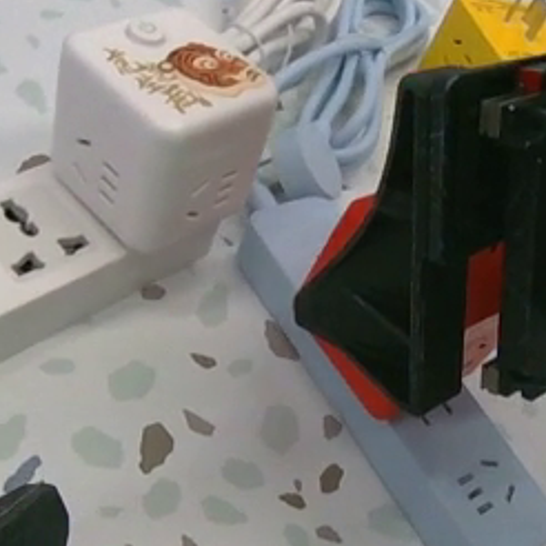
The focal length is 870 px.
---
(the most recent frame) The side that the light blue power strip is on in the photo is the right.
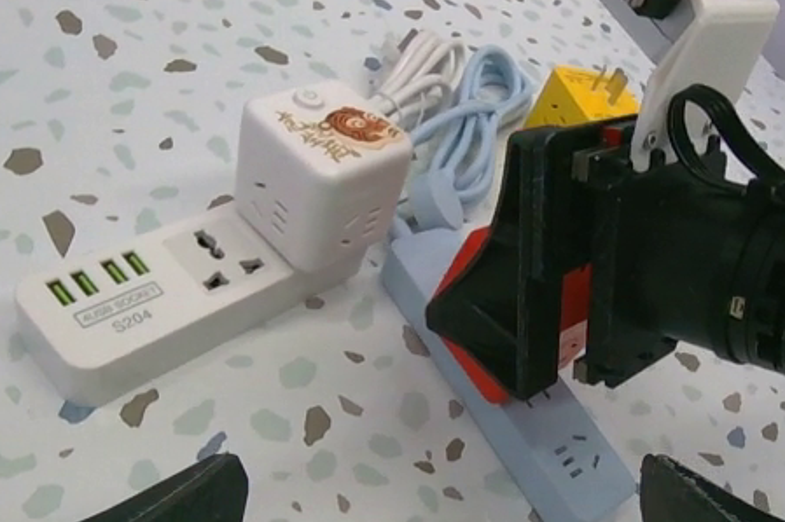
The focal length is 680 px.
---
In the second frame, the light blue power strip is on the right.
